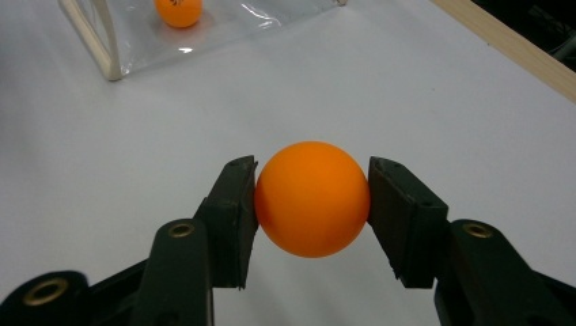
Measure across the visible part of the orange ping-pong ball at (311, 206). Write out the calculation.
True size ≈ 3.4 cm
Edges: (311, 141), (311, 257)
Size in pixels = 257 - 141 = 116 px
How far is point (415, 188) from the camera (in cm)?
7.7
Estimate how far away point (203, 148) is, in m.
0.209
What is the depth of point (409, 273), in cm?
7.4
